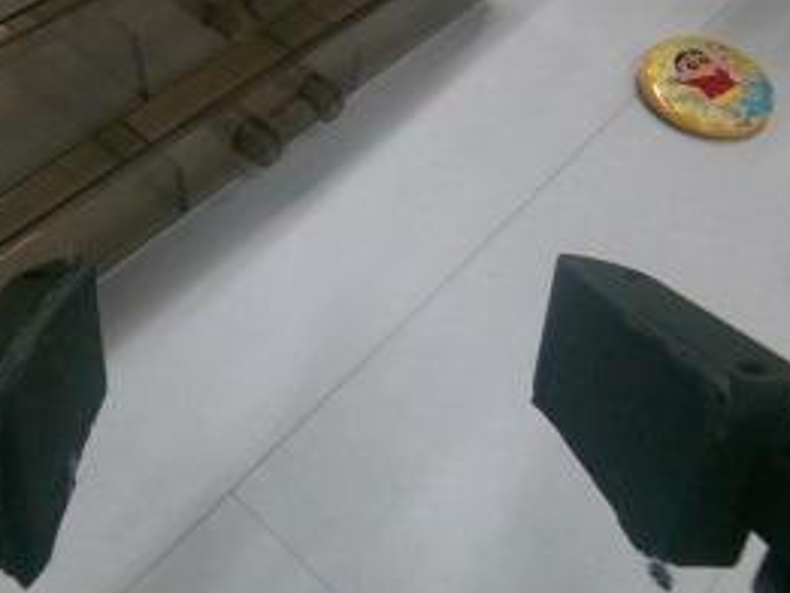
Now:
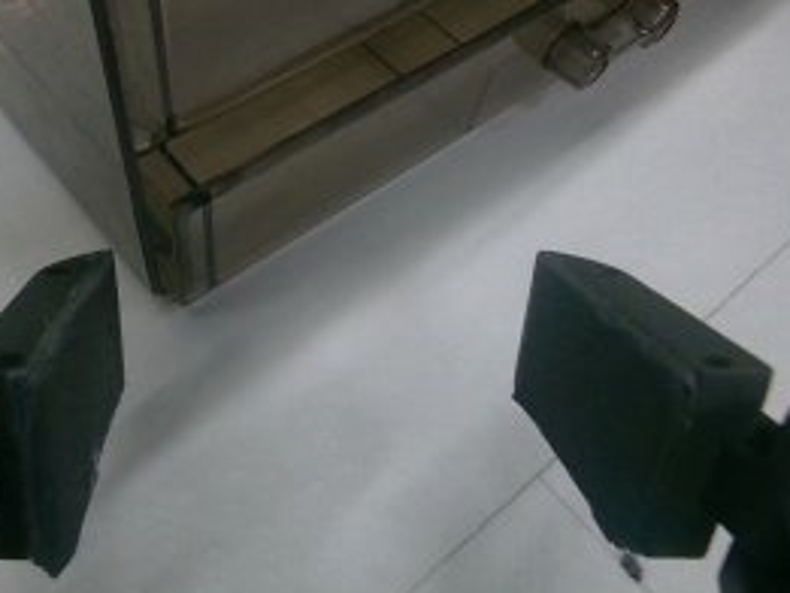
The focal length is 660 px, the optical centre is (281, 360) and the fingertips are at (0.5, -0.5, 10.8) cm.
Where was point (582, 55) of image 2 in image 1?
[261, 142]
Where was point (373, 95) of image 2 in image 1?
[84, 190]
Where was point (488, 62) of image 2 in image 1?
[177, 159]
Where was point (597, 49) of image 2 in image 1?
[273, 136]
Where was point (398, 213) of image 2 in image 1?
[128, 286]
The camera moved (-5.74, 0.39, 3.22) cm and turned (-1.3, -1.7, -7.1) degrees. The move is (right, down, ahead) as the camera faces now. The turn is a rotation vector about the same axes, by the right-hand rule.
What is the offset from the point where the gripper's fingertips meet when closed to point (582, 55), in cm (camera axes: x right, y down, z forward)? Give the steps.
Match in image 1: (261, 142)
Lens distortion: small
Without the rotation = (261, 142) rotated by (1.3, 1.7, 7.1) degrees = (309, 126)
Shift in x = 309 - 582 = -273 px
Pixels from centre = 309 - 281 = 28 px
Depth = (focal length * move right - pixels from centre * move ahead) / shift = (660 * (-5.74) - 28 * 3.22) / (-273) = (-3788.4 - 90.16) / (-273) = -3878.56 / (-273) = 14.2 cm
Right of the camera = (x - centre x) * depth / focal length = (582 - 281) * 14.2 / 660 = 6.5 cm
Down from the camera = (y - centre y) * depth / focal length = (55 - 360) * 14.2 / 660 = -6.6 cm
From the fingertips = (right, down, depth) - fingertips = (6.5, -6.6, 14.2) - (0.5, -0.5, 10.8) = (6.0, -6.1, 3.4) cm
Would closing now pinch that exact spot? no
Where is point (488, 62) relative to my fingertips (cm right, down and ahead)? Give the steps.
Match in image 1: (177, 159)
Lens distortion: small
Without the rotation = (177, 159) rotated by (1.3, 1.7, 7.1) degrees = (223, 133)
Shift in x = 223 - 488 = -265 px
Pixels from centre = 223 - 281 = -58 px
Depth = (focal length * move right - pixels from centre * move ahead) / shift = (660 * (-5.74) - (-58) * 3.22) / (-265) = (-3788.4 - (-186.76)) / (-265) = -3601.64 / (-265) = 13.6 cm
Right of the camera = (x - centre x) * depth / focal length = (488 - 281) * 13.6 / 660 = 4.3 cm
Down from the camera = (y - centre y) * depth / focal length = (62 - 360) * 13.6 / 660 = -6.1 cm
From the fingertips = (right, down, depth) - fingertips = (4.3, -6.1, 13.6) - (0.5, -0.5, 10.8) = (3.8, -5.6, 2.8) cm
Would closing now pinch that exact spot? no
